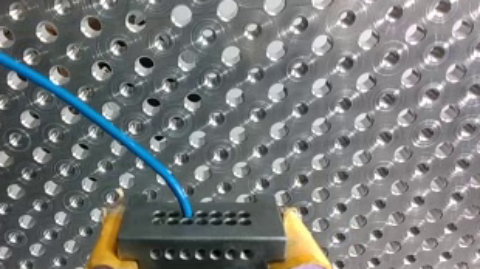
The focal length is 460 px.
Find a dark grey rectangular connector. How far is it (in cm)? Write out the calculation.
Position in the image: (225, 241)
Edges: (120, 236), (285, 236)
Size in the image = 285 − 120 = 165 px
Real size ≈ 4.1 cm
Distance = focal length × real size / size in the image = 460 × 4.1 / 165 = 11.4 cm
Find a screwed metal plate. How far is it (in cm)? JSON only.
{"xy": [330, 82], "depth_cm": 21.8}
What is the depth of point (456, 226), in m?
0.257
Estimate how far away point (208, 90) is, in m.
0.221
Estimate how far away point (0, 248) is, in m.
0.272
